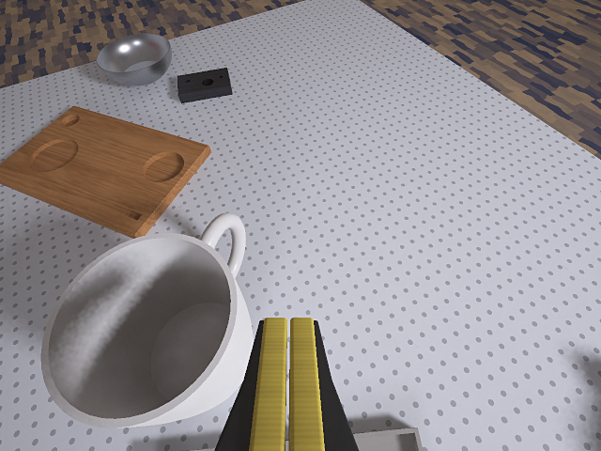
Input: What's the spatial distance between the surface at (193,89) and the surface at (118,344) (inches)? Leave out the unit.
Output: 11.6
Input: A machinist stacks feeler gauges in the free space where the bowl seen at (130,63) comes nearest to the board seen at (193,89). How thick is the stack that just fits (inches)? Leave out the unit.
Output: 0.6
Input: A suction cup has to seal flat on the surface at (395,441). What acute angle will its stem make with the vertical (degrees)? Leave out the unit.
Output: 0
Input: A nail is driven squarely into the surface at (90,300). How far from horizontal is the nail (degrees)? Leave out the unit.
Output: 2
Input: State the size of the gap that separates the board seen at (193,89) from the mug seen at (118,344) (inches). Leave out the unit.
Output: 8.9
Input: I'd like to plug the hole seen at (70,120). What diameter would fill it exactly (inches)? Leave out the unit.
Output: 0.8
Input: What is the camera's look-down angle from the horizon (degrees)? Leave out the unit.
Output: 57
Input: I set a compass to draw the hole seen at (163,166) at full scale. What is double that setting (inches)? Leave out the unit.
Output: 1.6
